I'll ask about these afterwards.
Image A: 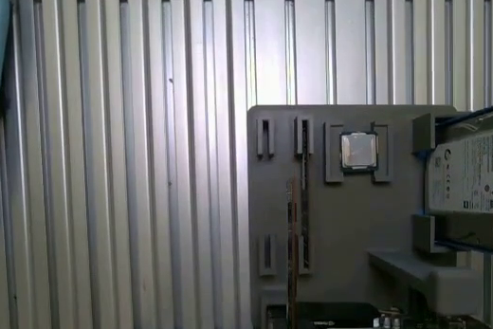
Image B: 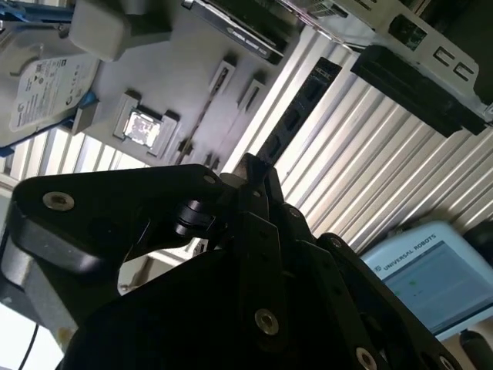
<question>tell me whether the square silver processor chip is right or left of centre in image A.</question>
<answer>right</answer>
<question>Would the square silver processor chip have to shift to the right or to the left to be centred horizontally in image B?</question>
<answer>right</answer>
